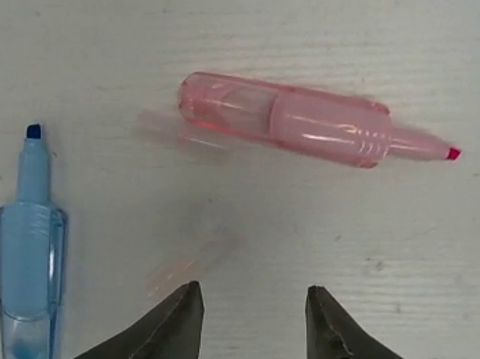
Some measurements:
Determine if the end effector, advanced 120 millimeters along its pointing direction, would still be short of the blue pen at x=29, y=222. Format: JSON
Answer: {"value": false}
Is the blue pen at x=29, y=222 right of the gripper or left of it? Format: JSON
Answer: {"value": "left"}
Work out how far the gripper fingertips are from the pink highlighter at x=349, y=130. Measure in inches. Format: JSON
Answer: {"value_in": 3.7}
